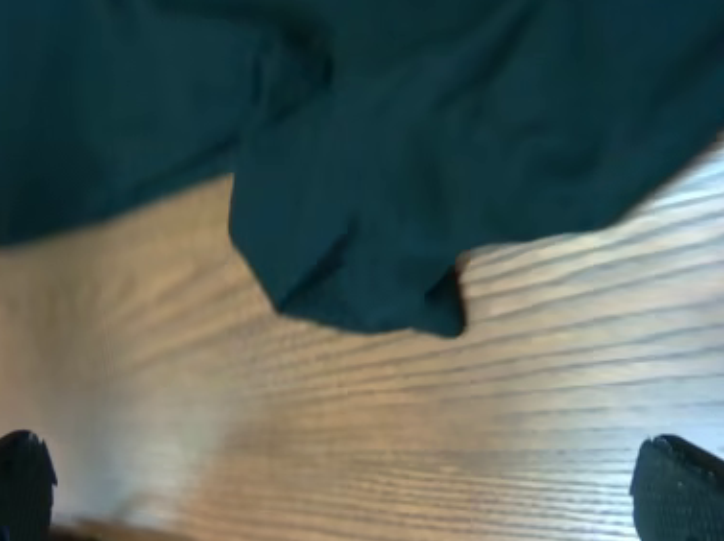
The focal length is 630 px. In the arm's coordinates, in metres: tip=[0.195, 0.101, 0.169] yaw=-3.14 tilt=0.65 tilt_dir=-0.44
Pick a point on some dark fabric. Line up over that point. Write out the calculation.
Dark fabric: at (452, 66)
Going straight down, the gripper lands at: (609, 266)
Gap right in the picture ≈ -0.066 m
Gap up in the picture ≈ 0.078 m
Picture right, in the arm's axes = (cos(yaw), sin(yaw)) = (cos(-3.14), sin(-3.14)) = (-1.000, -0.002)
Picture up, in the arm's axes = (-sin(yaw), cos(yaw)) = (0.002, -1.000)
Move = gap right · picture right + gap up · picture up = -0.066 · (-1.000, -0.002) + 0.078 · (0.002, -1.000) = (0.066, -0.078) m
Target = tip + move = (0.195, 0.101) + (0.066, -0.078) = (0.261, 0.023) m
Length of the move = √(0.066² + (-0.078)²) = 0.102 m
Lined up already (within 0.02 m)? 0.102 ≥ 0.02, so no
